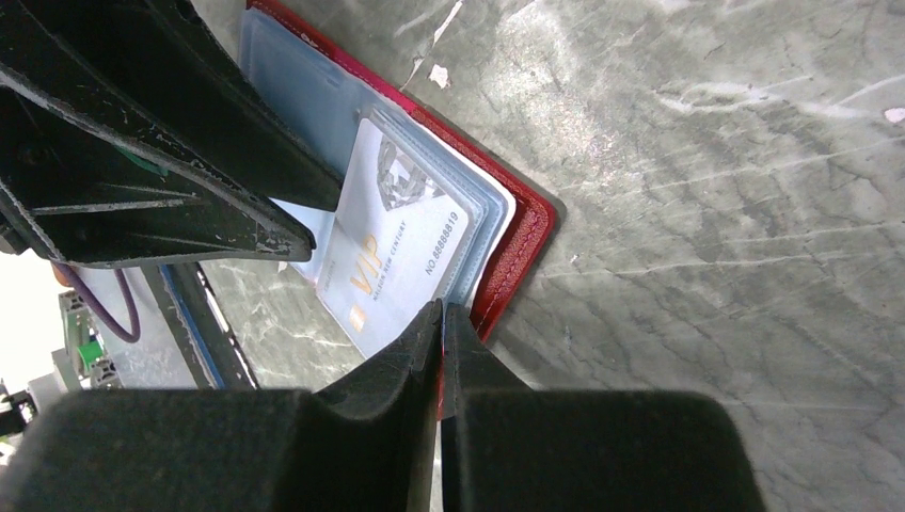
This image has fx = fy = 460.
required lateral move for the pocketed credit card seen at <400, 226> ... Left.
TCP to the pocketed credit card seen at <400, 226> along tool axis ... 0.026 m.
